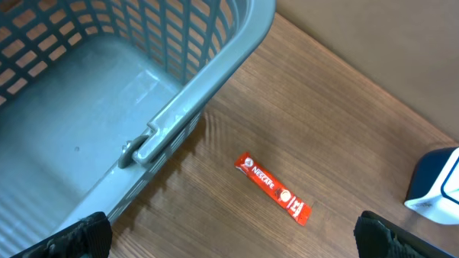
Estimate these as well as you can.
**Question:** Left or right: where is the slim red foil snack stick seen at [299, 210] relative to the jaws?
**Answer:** right

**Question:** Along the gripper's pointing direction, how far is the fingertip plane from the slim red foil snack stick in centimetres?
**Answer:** 25.3

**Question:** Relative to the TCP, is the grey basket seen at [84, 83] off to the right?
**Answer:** no

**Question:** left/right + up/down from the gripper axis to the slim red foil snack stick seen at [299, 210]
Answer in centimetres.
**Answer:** 11.0 to the right; 22.3 down

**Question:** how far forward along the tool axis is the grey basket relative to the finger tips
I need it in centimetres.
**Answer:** 32.9

